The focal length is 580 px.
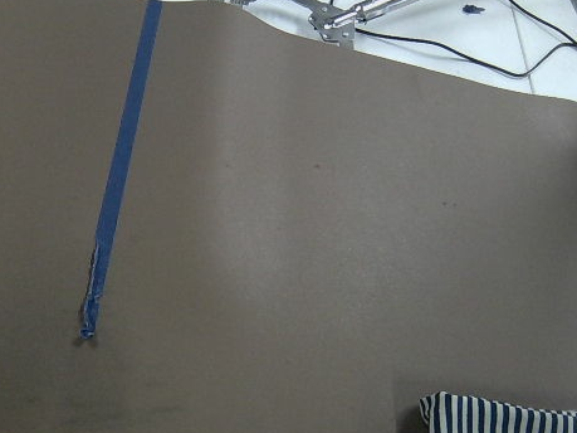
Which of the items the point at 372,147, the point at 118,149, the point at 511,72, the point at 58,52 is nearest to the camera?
the point at 118,149

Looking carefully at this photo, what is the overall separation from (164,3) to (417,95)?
196 mm

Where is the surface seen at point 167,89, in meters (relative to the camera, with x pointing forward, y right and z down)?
(0.378, -0.078, -0.081)

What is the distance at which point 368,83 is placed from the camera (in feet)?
1.438

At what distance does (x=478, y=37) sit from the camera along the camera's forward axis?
695mm

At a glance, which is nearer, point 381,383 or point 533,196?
point 381,383

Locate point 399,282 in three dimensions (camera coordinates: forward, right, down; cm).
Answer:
(35.6, 6.7, 4.0)

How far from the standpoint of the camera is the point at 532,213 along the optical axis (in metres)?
0.420

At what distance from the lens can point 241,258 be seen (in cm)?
33.0

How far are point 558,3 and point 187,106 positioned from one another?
61.5 cm

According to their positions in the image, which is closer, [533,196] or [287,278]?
[287,278]

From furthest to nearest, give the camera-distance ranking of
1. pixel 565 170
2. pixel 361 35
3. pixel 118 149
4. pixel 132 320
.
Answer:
pixel 361 35
pixel 565 170
pixel 118 149
pixel 132 320

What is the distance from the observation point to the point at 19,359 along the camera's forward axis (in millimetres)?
266

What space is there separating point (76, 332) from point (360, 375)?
15.1 cm

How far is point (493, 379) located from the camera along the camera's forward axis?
0.340 meters

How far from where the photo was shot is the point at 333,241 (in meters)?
0.357

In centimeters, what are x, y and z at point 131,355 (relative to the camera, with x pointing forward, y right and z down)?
(28.3, -7.8, 6.9)

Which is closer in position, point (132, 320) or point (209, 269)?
point (132, 320)

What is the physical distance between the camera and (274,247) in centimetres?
34.1

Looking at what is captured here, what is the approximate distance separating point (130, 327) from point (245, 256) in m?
0.078

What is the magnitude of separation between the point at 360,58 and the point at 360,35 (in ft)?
0.634

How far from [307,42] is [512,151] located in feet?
0.565

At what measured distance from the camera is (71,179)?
32.3 cm
